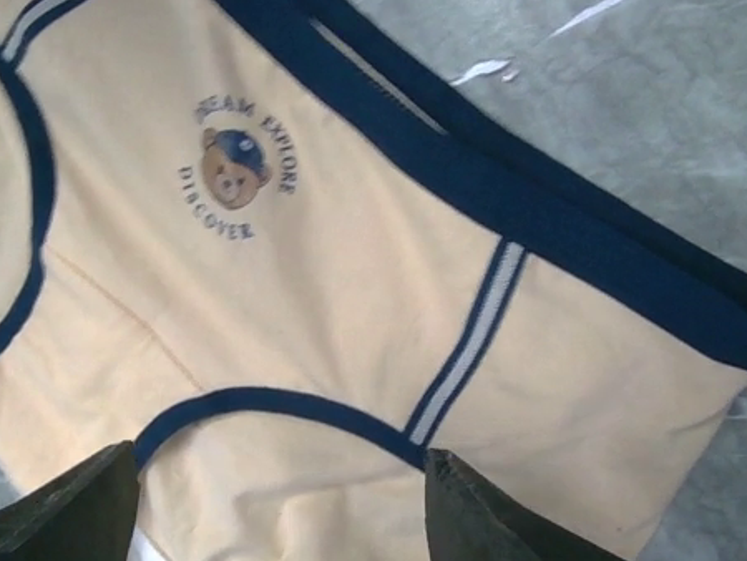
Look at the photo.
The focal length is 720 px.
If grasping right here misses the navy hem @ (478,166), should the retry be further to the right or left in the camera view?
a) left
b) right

b

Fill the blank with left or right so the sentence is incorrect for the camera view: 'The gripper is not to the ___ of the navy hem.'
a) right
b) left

b

